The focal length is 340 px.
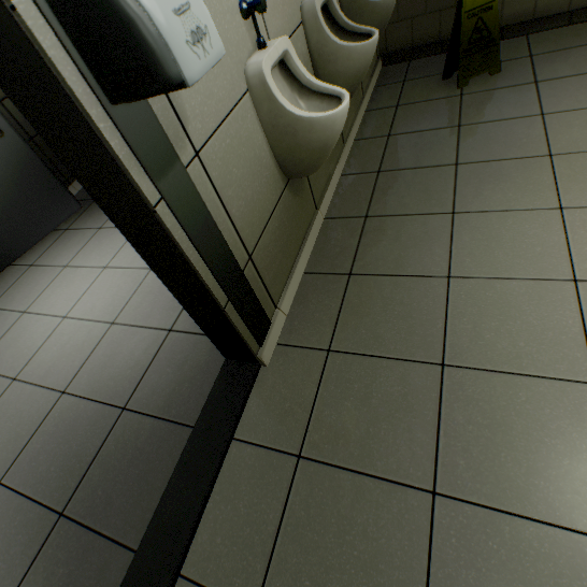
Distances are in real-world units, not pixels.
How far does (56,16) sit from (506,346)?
174 centimetres

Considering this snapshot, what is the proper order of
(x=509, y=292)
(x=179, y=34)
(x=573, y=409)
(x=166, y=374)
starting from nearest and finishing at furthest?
(x=179, y=34) < (x=573, y=409) < (x=509, y=292) < (x=166, y=374)

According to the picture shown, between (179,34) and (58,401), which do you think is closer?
(179,34)

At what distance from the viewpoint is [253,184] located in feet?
5.01

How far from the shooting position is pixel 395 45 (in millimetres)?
3615

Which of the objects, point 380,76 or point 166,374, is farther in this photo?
point 380,76

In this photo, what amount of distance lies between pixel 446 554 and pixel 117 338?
200 centimetres

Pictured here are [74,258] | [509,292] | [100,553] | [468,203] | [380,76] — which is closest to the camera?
[100,553]

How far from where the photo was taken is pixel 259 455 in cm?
141

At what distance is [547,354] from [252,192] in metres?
1.37

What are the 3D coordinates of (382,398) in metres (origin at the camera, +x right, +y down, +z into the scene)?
(0.37, 0.44, 1.43)

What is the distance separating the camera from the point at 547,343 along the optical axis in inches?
55.0

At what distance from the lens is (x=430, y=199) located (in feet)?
7.11

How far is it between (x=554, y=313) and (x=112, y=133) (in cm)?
174

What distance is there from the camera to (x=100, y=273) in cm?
270

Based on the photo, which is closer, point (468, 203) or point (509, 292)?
point (509, 292)

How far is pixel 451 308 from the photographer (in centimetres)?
163

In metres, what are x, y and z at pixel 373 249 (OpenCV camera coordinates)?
(0.46, -0.25, 2.02)

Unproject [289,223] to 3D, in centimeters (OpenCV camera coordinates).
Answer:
(-2, -38, 189)

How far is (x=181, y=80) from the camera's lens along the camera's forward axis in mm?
795

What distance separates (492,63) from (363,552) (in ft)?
11.6

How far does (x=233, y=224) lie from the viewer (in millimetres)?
1401

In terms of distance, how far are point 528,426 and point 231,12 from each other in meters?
1.86
